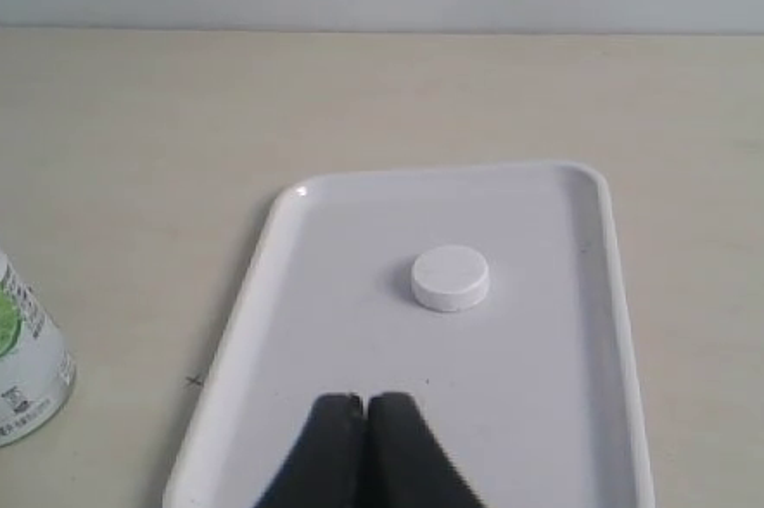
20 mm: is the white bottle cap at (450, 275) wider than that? yes
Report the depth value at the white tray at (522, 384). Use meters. 0.388 m
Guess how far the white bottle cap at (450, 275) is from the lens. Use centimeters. 43.6 cm
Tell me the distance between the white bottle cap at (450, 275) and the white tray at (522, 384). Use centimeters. 7.2 cm
